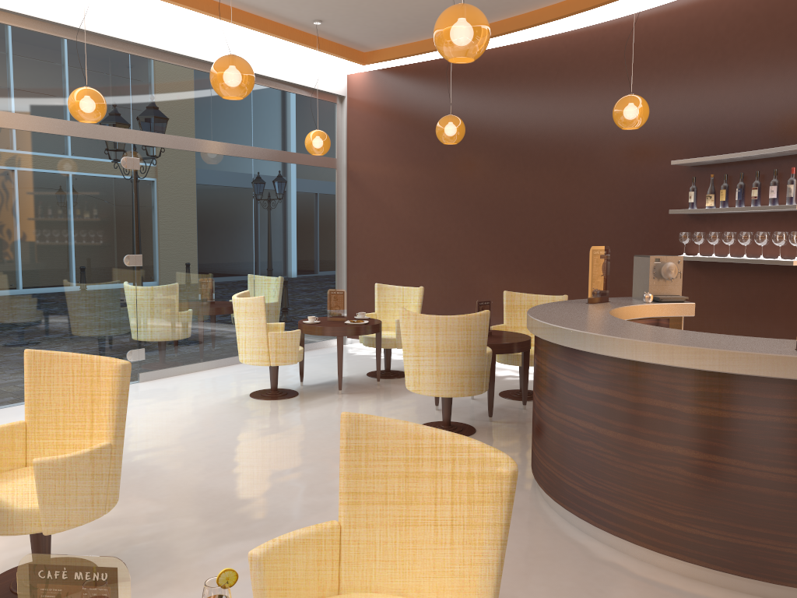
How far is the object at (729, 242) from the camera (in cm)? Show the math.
Edge pixels: (729, 231), (727, 257)
True size ≈ 22.5 cm
Size in the image = sqrt((729 - 727)^2 + (257 - 231)^2) = 26 px
Focal length ≈ 690 px
Distance = focal length * true size / size in the image = 690 * 22.5 / 26 = 597.1 cm
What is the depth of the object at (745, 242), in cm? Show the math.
Edge pixels: (747, 231), (742, 258)
True size ≈ 22.7 cm
Size in the image = sqrt((747 - 742)^2 + (258 - 231)^2) = 27 px
Distance = focal length * true size / size in the image = 690 * 22.7 / 27 = 580.1 cm
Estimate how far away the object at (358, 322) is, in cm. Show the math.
Edge pixels: (344, 322), (369, 321)
True size ≈ 24.7 cm
Size in the image = sqrt((369 - 344)^2 + (322 - 321)^2) = 25 px
Distance = focal length * true size / size in the image = 690 * 24.7 / 25 = 681.7 cm
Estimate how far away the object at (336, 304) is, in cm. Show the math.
Edge pixels: (334, 289), (334, 319)
True size ≈ 32.3 cm
Size in the image = 319 - 289 = 30 px
Distance = focal length * true size / size in the image = 690 * 32.3 / 30 = 742.9 cm
